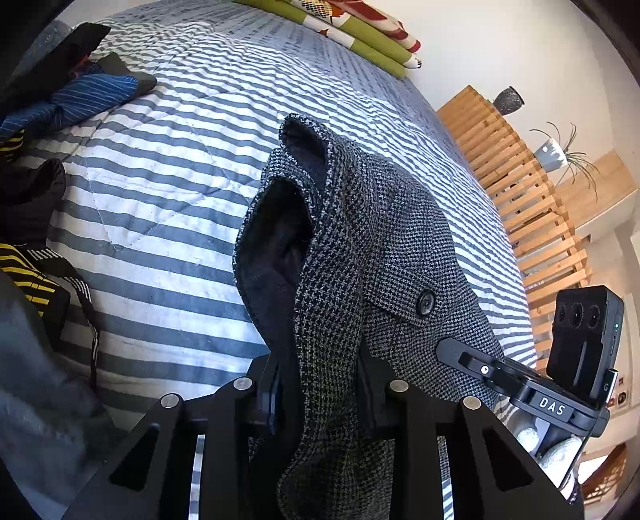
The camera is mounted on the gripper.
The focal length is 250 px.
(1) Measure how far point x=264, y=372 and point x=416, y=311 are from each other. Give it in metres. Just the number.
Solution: 0.094
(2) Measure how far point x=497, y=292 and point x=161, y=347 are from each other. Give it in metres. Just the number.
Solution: 0.431
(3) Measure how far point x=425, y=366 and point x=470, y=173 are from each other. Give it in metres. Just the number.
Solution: 0.722
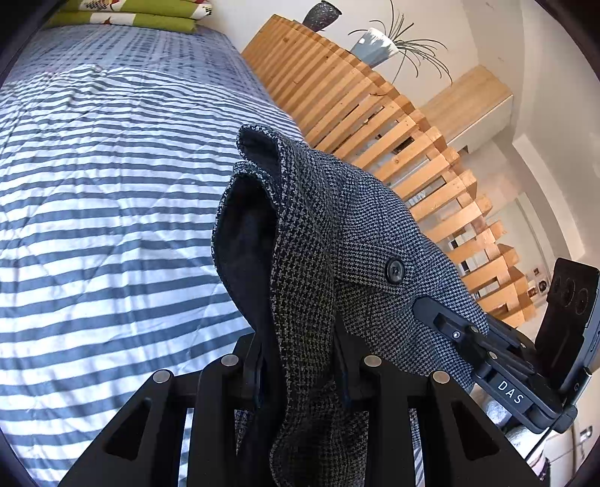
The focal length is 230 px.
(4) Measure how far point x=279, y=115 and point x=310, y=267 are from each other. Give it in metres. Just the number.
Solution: 0.524
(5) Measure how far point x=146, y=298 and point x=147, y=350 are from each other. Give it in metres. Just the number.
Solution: 0.040
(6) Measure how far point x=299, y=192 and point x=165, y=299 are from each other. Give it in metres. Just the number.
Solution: 0.139
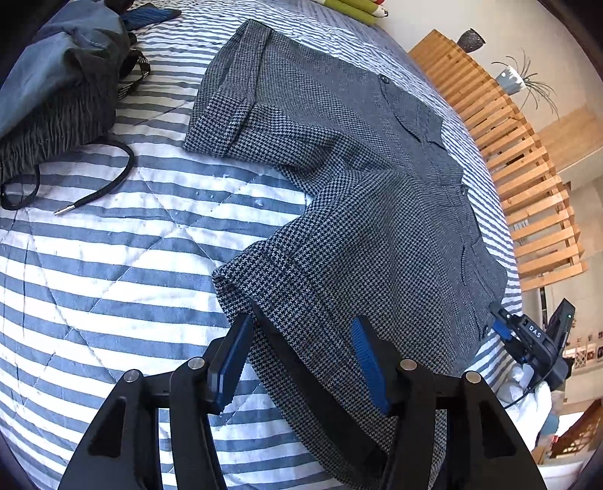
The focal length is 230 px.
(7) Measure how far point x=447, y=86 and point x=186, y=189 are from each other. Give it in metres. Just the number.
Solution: 1.253
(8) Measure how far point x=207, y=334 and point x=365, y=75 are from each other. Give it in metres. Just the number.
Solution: 0.434
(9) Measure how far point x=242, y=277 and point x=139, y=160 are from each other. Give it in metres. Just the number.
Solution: 0.110
